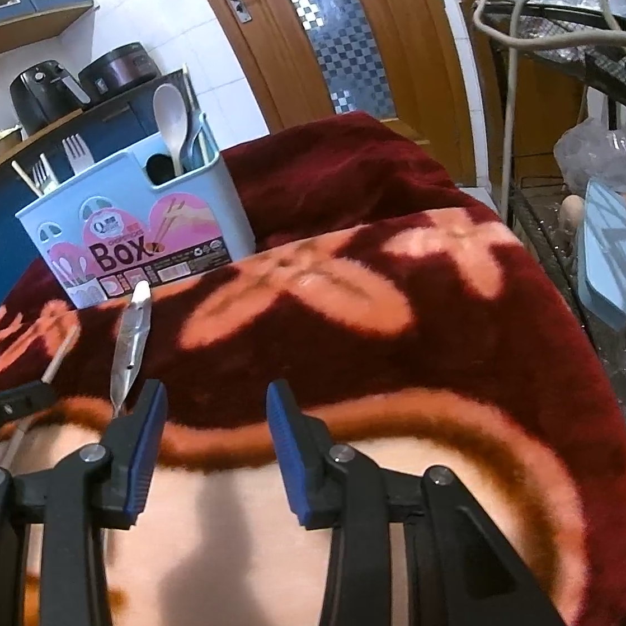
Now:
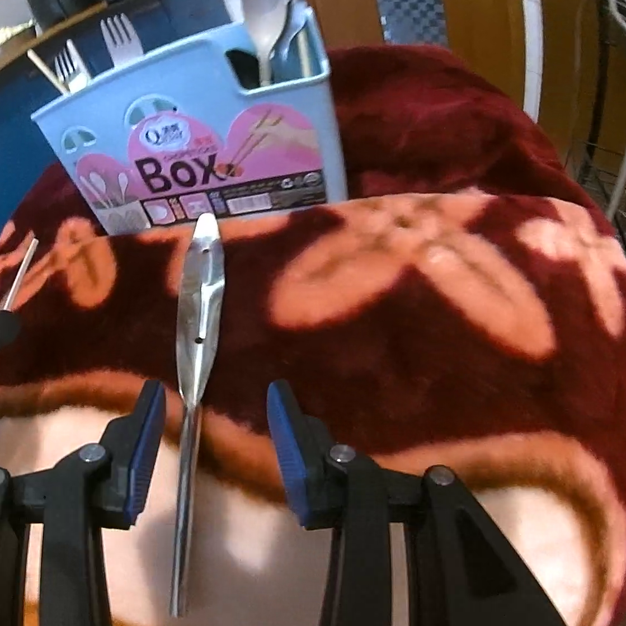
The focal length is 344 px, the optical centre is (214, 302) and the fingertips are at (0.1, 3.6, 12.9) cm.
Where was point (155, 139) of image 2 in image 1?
[100, 228]
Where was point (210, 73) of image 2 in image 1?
[131, 177]
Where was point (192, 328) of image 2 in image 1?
[125, 360]
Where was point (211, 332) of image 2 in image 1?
[137, 361]
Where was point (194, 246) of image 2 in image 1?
[132, 306]
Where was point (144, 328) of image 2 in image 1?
[93, 365]
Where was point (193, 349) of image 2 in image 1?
[125, 373]
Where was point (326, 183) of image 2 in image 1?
[227, 246]
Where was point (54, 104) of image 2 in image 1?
[30, 206]
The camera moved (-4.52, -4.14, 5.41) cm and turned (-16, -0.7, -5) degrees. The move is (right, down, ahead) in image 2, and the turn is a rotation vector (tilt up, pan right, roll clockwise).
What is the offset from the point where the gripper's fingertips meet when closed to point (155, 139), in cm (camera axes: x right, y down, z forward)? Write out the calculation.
Match in image 1: (100, 228)
Lens distortion: significant, but it mostly cancels in the depth
Corrected for the turn = (100, 228) rotated by (16, 0.7, 5) degrees = (104, 108)
Parallax in x = 104 - 155 = -51 px
Pixels from centre = 104 - 214 = -110 px
Depth = (focal length * move right - pixels from centre * move ahead) / parallax = (344 * (-4.52) - (-110) * 5.41) / (-51) = (-1554.88 - (-595.1)) / (-51) = -959.78 / (-51) = 18.8 cm
Right of the camera: about -3.5 cm
Down from the camera: about -9.9 cm
From the fingertips = (right, down, depth) - fingertips = (-3.5, -9.9, 18.8) - (0.1, 3.6, 12.9) = (-3.6, -13.5, 5.9) cm
If I closed now, would that point be between the fingertips? no
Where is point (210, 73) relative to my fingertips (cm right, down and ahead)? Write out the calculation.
Match in image 1: (131, 177)
Lens distortion: too large to triangulate
Estimated depth: about 14.2 cm
Right of the camera: about -0.2 cm
Down from the camera: about -11.3 cm
From the fingertips = (right, down, depth) - fingertips = (-0.2, -11.3, 14.2) - (0.1, 3.6, 12.9) = (-0.3, -14.9, 1.3) cm
If I closed now, would that point be between the fingertips? no
